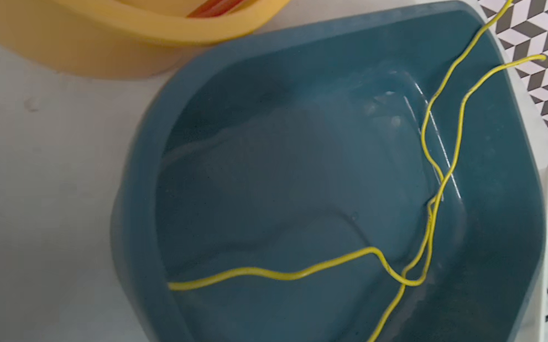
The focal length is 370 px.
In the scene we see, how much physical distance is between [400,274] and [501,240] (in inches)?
3.35

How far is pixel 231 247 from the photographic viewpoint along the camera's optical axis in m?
0.180

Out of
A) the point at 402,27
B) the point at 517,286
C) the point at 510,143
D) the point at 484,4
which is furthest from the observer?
the point at 484,4

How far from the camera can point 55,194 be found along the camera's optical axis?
150 millimetres

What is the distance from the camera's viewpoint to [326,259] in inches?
8.17

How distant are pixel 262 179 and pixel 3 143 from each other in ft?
0.316

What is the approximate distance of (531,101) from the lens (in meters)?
0.462

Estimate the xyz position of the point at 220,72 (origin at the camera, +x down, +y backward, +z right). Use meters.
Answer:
(-0.027, -0.117, -0.014)

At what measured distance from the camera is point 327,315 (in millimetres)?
202

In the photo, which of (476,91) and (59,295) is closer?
(59,295)

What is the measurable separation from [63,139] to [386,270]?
0.593 ft

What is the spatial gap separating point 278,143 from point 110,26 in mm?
110

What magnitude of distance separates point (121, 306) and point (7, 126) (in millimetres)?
68

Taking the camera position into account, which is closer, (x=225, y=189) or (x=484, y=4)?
(x=225, y=189)

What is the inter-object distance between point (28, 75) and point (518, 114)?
276mm

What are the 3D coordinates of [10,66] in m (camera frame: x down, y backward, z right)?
(-0.033, -0.151, -0.085)

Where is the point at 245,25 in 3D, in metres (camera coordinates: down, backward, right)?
(-0.044, -0.126, -0.007)

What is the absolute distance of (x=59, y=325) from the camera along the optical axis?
0.468ft

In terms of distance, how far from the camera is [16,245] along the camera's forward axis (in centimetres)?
14.2

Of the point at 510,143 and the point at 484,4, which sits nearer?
the point at 510,143

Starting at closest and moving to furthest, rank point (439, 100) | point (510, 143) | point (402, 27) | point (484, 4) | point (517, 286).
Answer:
point (402, 27)
point (517, 286)
point (510, 143)
point (439, 100)
point (484, 4)

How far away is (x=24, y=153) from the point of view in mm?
148

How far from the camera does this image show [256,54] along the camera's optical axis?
123mm
